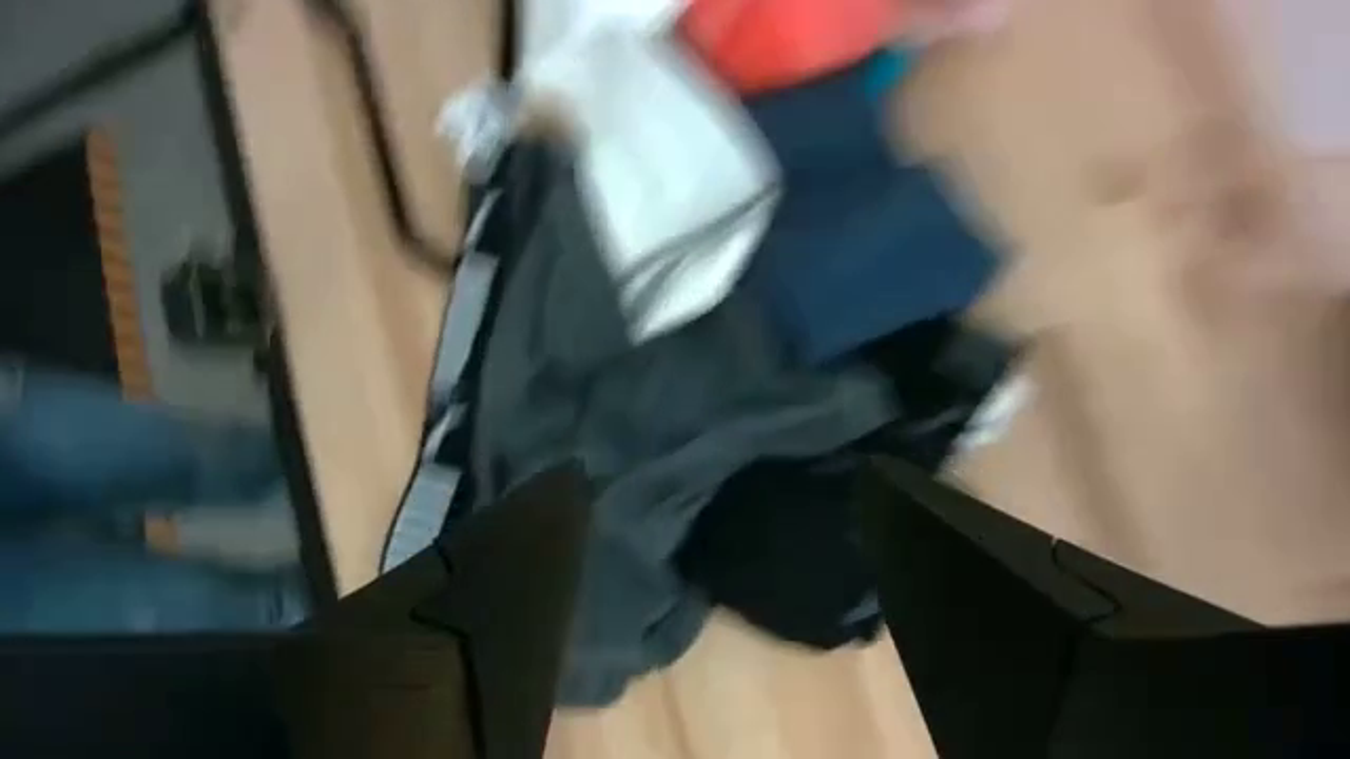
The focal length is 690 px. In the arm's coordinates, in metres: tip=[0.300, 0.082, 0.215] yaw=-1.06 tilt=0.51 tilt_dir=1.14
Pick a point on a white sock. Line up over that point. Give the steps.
White sock: pixel (665, 148)
Spot straight below the gripper: (832, 448)
Gap right in the picture ≈ -0.075 m
Gap up in the picture ≈ 0.134 m
Picture right, in the arm's axes = (cos(yaw), sin(yaw)) = (cos(-1.06), sin(-1.06)) = (0.489, -0.872)
Picture up, in the arm's axes = (-sin(yaw), cos(yaw)) = (0.872, 0.489)
Move = gap right × picture right + gap up × picture up = -0.075 × (0.489, -0.872) + 0.134 × (0.872, 0.489) = (0.080, 0.131) m
Goal = tip + move = (0.300, 0.082) + (0.080, 0.131) = (0.380, 0.213) m
Distance to move = √(0.080² + 0.131²) = 0.153 m
Lined up before moving (within 0.02 m)? 0.153 ≥ 0.02, so no
